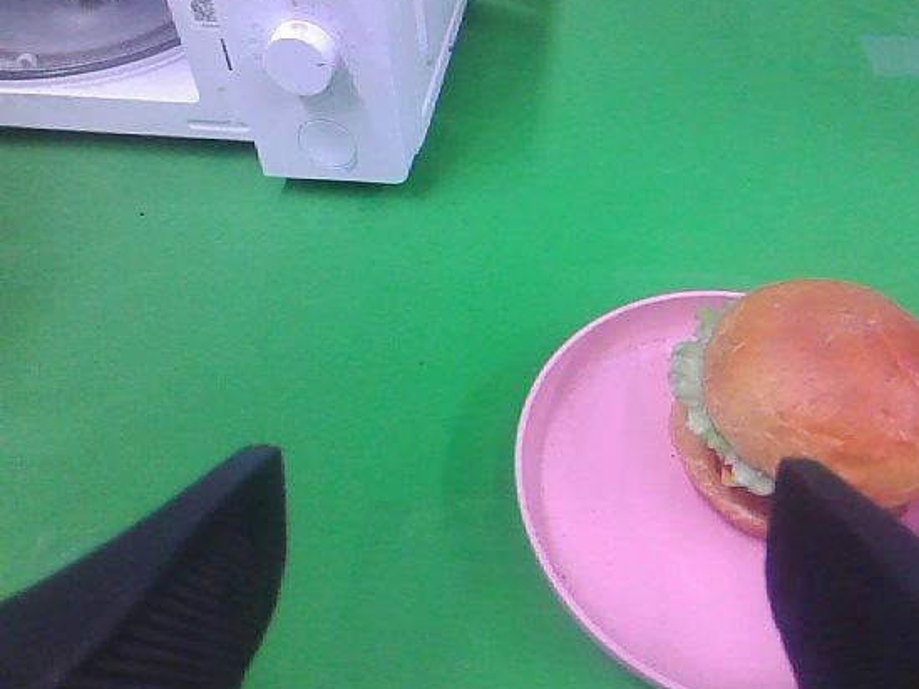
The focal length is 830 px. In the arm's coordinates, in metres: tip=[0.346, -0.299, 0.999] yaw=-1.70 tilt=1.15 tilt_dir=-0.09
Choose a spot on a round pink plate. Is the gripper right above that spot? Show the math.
Round pink plate: pixel (605, 507)
Going straight down, the gripper lands: below the image
Gap right in the image ~ 0.022 m
Gap up in the image ~ 0.136 m
Image right, in the arm's axes = (cos(yaw), sin(yaw)) = (cos(-1.70), sin(-1.70)) = (-0.129, -0.992)
Image up, in the arm's axes = (-sin(yaw), cos(yaw)) = (0.992, -0.129)
Move = gap right * image right + gap up * image up = 0.022 * (-0.129, -0.992) + 0.136 * (0.992, -0.129) = (0.132, -0.039) m
Goal = tip + move = (0.346, -0.299) + (0.132, -0.039) = (0.478, -0.338) m
Length of the move = sqrt(0.132**2 + (-0.039)**2) = 0.138 m
Lined up (within 0.02 m)? 0.138 >= 0.02, so no
